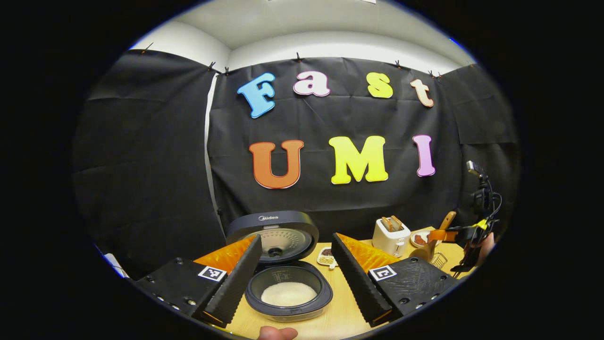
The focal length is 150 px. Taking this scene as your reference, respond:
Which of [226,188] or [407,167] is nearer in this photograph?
[407,167]

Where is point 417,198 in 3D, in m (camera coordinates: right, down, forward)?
(0.711, 0.184, 0.700)

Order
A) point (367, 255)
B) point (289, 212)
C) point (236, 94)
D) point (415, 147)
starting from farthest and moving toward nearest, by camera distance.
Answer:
point (236, 94) > point (415, 147) > point (289, 212) > point (367, 255)

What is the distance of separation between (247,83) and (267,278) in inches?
45.83

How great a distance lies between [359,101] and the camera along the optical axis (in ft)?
2.514

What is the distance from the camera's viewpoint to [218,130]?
2.702 ft

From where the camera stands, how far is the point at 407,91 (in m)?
0.698

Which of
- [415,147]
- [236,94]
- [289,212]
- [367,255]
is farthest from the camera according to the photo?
[236,94]

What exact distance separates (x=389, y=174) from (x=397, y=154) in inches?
5.87

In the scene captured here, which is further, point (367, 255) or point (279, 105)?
point (279, 105)

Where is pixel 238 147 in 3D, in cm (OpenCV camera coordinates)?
(-37.9, -17.0, 84.2)

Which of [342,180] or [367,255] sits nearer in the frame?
[367,255]

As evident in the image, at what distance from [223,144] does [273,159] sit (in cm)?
34.8

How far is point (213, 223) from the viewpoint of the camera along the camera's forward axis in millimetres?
765

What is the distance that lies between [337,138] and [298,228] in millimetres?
656

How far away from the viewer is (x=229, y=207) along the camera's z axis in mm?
863

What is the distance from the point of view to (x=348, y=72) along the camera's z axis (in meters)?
0.757

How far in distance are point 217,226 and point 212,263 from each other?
910mm

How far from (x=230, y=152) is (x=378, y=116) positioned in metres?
0.928

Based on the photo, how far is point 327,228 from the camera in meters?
0.786

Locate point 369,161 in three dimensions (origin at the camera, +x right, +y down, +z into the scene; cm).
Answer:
(38.1, -6.5, 77.5)

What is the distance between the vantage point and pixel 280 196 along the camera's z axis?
0.828 m

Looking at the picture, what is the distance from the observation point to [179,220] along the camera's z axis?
555 mm
